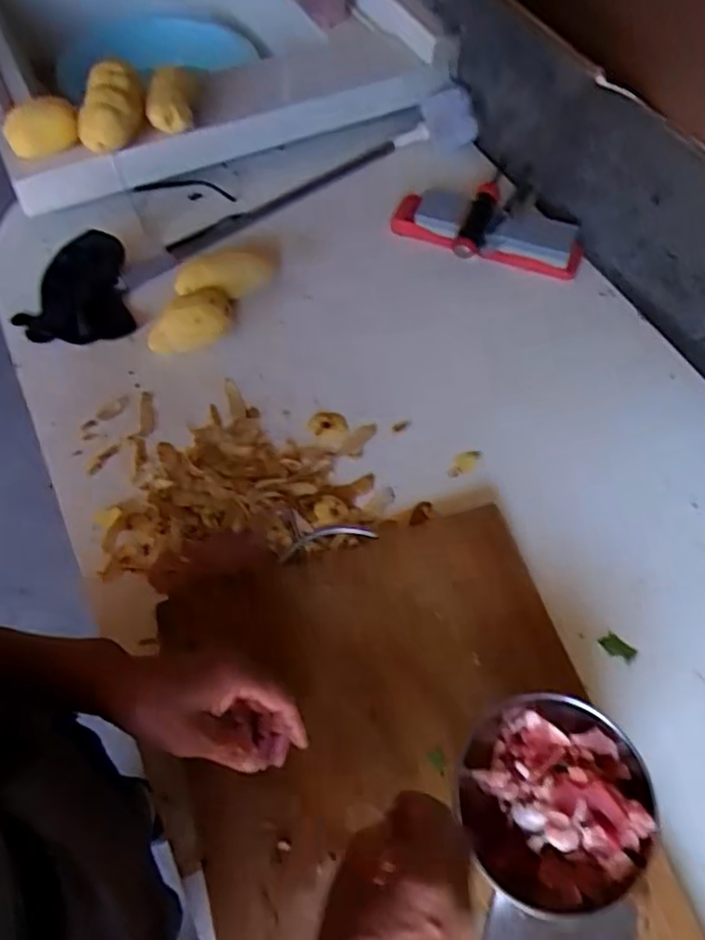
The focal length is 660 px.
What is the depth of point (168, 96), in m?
0.806
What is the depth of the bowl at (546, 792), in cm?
48.4
